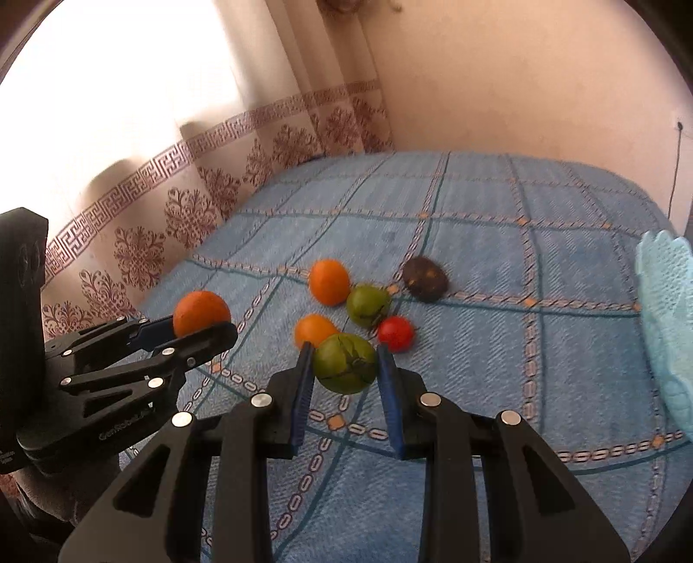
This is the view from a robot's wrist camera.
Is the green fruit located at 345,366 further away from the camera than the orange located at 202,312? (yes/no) No.
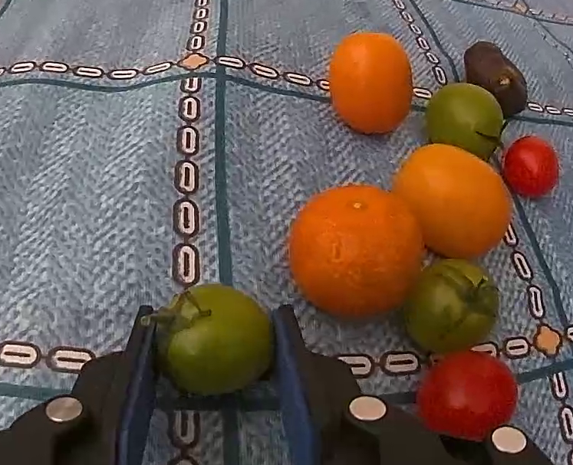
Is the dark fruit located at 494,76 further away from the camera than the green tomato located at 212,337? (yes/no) Yes.
